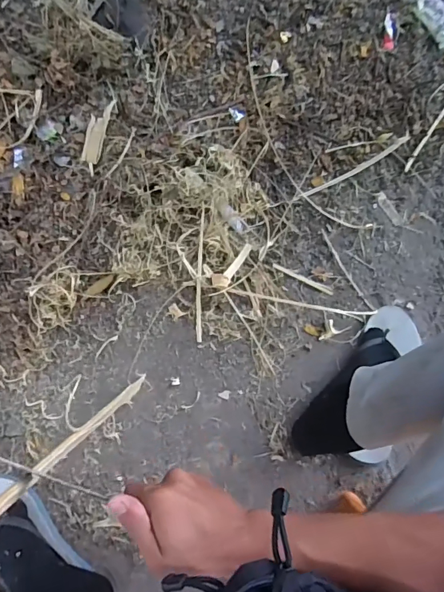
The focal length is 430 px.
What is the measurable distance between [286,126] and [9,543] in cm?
78.8

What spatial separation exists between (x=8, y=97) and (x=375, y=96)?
25.28 inches

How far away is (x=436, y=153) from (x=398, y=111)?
0.357 ft

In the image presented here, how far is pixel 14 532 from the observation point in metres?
0.595

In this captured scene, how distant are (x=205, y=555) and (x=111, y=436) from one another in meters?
0.382

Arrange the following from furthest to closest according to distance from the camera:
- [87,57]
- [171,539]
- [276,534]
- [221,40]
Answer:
[221,40] → [87,57] → [171,539] → [276,534]

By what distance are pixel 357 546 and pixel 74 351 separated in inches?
21.05

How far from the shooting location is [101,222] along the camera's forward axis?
0.719 metres

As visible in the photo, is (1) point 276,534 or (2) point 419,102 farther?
(2) point 419,102

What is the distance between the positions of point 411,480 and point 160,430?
0.417 meters

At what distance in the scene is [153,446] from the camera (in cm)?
69.4

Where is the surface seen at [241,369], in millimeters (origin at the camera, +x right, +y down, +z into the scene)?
(33, 125, 728)

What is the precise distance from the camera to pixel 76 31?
70.2 cm

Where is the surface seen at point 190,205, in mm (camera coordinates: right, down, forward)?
(-52, -152, 717)

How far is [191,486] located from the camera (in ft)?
1.249

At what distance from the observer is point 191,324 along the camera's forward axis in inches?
28.98

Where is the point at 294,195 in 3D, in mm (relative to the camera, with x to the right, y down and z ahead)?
(132, -183, 783)

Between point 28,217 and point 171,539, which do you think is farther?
point 28,217

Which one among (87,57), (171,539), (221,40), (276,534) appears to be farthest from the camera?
(221,40)

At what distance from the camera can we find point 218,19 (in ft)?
2.543

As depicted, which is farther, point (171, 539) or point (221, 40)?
point (221, 40)

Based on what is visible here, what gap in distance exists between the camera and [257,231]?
0.778 meters

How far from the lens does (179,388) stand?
2.347 feet
